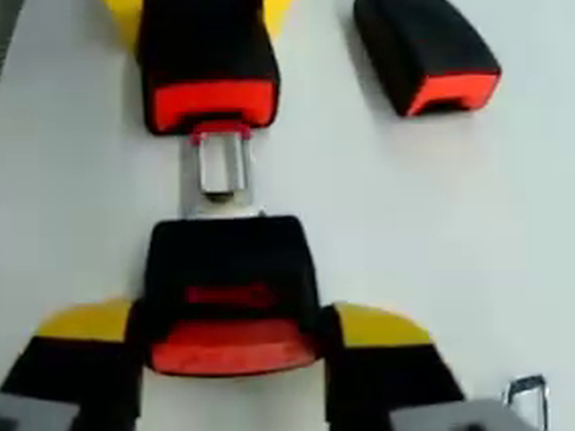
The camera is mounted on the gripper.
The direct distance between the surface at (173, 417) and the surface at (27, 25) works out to nineteen centimetres.
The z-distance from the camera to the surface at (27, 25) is seventeen centimetres.
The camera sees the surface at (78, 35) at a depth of seventeen centimetres.
